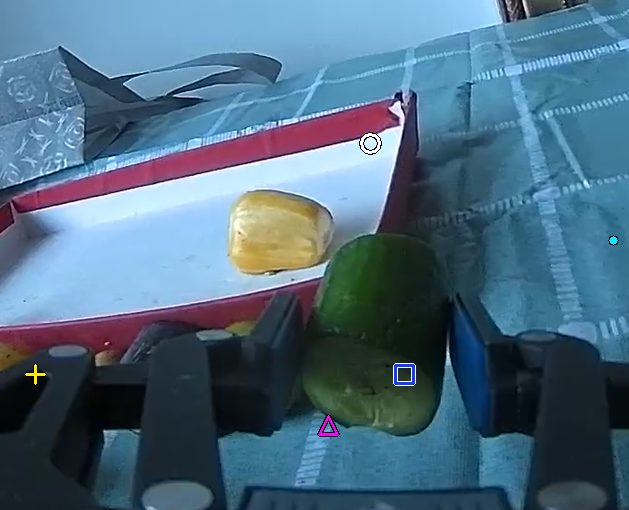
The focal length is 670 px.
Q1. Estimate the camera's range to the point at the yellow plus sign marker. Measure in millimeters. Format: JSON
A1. {"value_mm": 88}

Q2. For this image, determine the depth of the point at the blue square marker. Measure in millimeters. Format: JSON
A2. {"value_mm": 127}

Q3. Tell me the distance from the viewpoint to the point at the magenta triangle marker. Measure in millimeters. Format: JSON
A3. {"value_mm": 220}

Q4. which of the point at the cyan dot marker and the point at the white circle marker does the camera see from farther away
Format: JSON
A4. {"value": "point at the white circle marker"}

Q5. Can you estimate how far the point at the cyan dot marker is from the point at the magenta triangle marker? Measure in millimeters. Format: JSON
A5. {"value_mm": 133}

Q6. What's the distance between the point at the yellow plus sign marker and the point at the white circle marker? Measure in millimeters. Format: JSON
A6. {"value_mm": 327}

